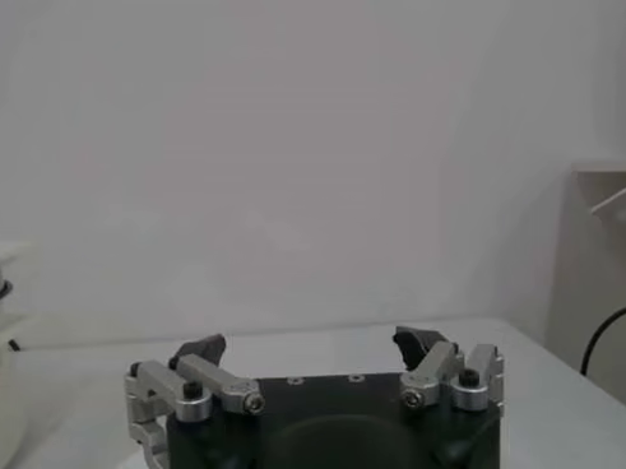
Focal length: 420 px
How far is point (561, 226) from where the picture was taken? 0.626 metres
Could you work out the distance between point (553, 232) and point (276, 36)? 0.483 metres
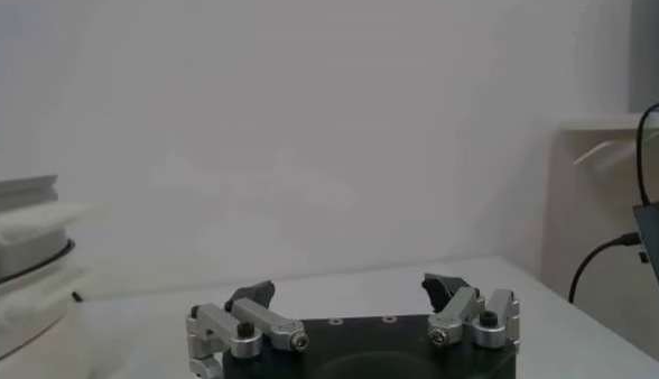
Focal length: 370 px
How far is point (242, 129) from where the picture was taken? 0.598 metres
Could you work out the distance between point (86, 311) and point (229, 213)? 0.277 metres
